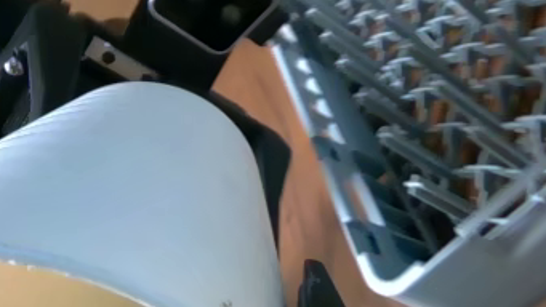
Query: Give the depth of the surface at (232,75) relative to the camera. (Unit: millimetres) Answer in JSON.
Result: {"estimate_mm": 864}
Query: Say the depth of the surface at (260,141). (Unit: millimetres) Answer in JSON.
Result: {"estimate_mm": 242}
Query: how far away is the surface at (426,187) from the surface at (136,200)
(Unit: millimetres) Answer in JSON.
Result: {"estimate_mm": 294}
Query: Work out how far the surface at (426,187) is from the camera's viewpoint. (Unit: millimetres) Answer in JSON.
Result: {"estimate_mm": 341}
